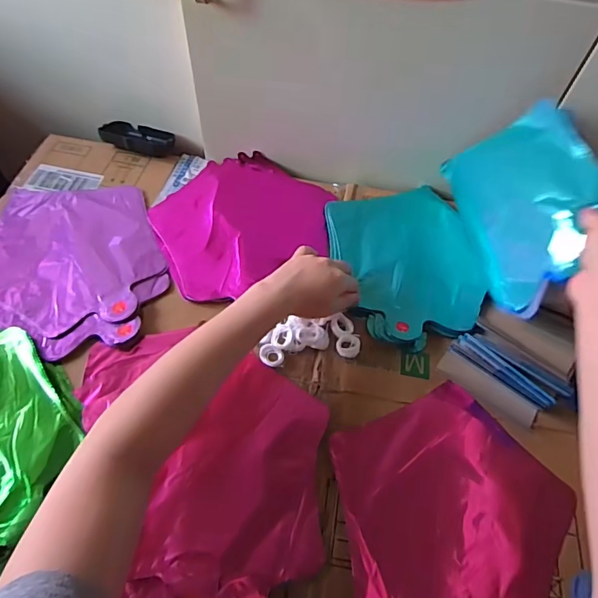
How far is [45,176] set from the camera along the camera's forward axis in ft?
2.159

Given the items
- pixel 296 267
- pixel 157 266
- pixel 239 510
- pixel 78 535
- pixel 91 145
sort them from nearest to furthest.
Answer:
pixel 78 535, pixel 239 510, pixel 296 267, pixel 157 266, pixel 91 145

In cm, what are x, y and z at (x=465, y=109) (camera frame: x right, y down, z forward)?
(23.4, -26.6, 62.9)

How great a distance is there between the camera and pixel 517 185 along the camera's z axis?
54.4cm

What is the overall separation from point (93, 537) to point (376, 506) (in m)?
0.261

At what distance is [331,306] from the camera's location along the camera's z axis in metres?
0.489

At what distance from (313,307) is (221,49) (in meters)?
0.367

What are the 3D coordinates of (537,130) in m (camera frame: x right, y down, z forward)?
(0.276, -0.195, 0.519)

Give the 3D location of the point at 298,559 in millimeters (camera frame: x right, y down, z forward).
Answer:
(0, 238, 410)

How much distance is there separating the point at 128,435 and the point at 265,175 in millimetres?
453

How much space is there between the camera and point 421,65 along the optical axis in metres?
0.619

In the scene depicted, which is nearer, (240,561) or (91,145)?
(240,561)

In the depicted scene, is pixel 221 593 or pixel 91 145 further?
pixel 91 145

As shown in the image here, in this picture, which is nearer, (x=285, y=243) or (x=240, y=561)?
(x=240, y=561)

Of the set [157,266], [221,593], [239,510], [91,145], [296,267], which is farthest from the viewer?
[91,145]

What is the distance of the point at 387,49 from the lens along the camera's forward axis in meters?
0.616

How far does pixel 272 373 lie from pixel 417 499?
19.7 cm

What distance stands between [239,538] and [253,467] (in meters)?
0.063

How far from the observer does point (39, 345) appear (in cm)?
49.5

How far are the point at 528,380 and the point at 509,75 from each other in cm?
39.6

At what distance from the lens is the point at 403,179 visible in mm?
686

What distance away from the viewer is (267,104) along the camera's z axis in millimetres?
636

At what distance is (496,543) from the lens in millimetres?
436
